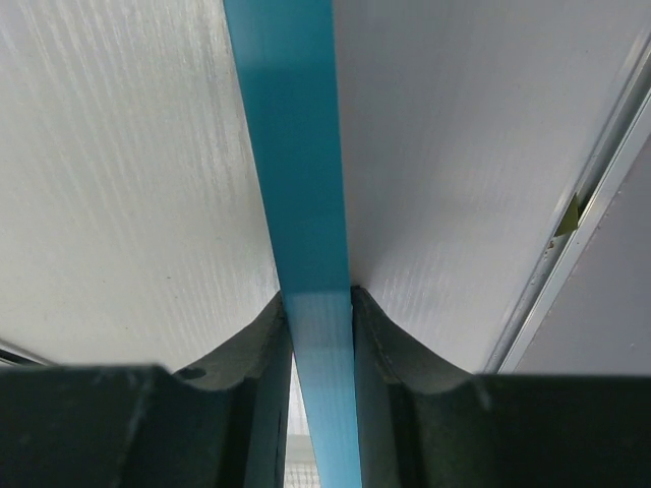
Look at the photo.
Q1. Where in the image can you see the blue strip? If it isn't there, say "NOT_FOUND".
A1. (295, 151)

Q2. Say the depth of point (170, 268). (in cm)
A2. About 14.9 centimetres

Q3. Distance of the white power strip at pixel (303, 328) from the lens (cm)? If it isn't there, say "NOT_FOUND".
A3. NOT_FOUND

